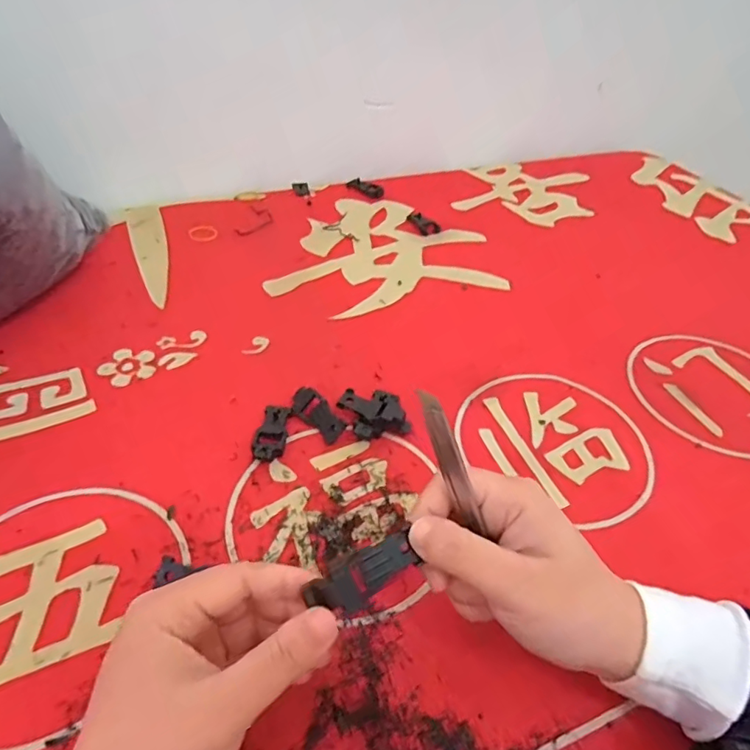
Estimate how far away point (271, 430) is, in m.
0.365
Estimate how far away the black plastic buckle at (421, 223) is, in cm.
61.6
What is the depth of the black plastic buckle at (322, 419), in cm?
38.5
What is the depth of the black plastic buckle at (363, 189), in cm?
66.9
